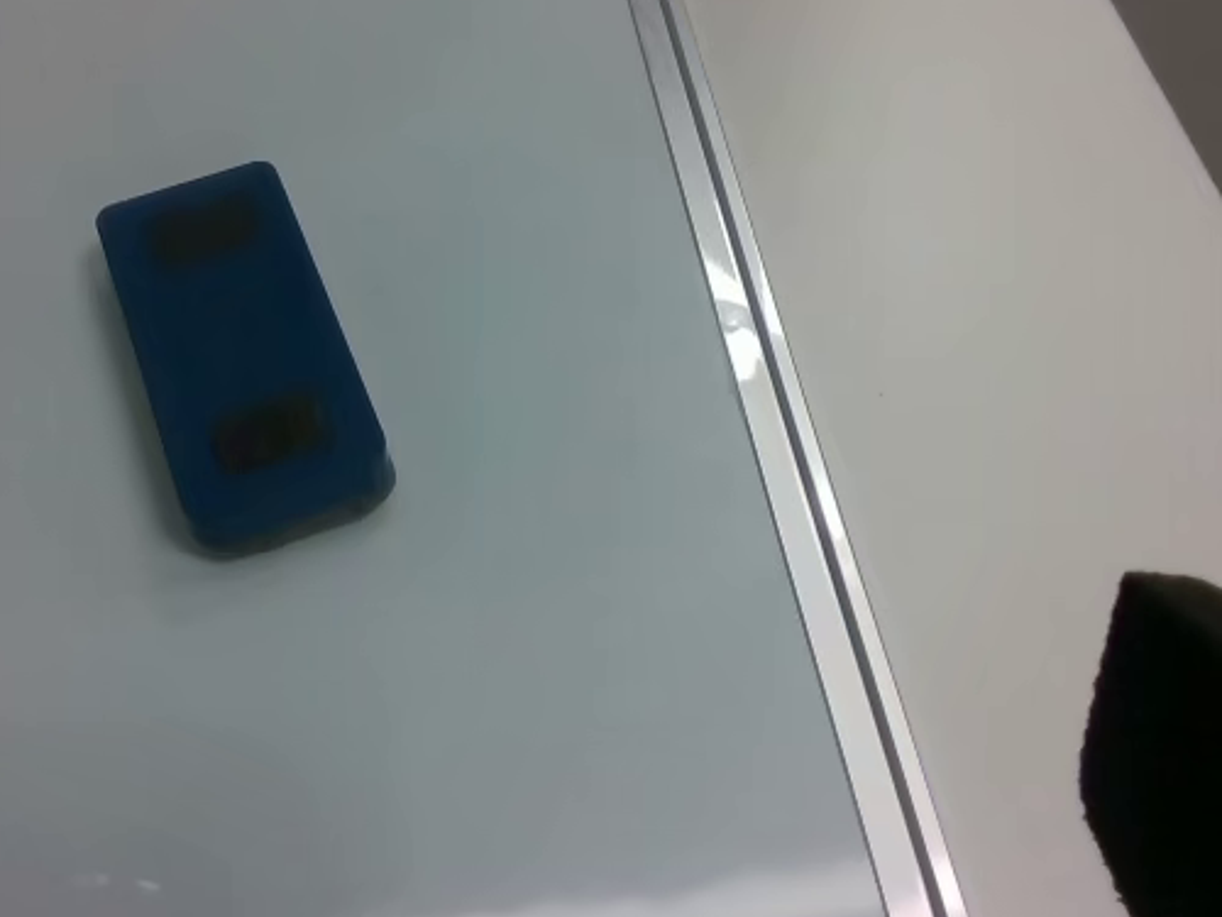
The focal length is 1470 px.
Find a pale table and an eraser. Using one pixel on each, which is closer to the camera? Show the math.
Pale table: pixel (976, 138), depth ~ 46.6 cm
Eraser: pixel (238, 358), depth ~ 39.8 cm
Compare the depths: 39.8 < 46.6
Closer: eraser
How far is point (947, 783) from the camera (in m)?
0.345
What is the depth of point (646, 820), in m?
0.345
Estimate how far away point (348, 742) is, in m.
0.363
